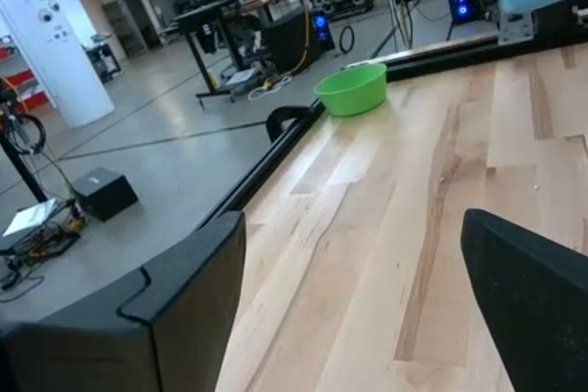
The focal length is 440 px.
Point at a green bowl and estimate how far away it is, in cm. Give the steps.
Location: (351, 91)
Edge pixels: (321, 102), (385, 80)
Apparent size = √((385 − 321)² + (102 − 80)²) = 68 px
Physical size ≈ 10.8 cm
Depth = focal length × physical size / apparent size = 440 × 10.8 / 68 = 69.9 cm
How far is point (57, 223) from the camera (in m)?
3.180
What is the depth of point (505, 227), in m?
0.092
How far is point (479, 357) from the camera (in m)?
0.258
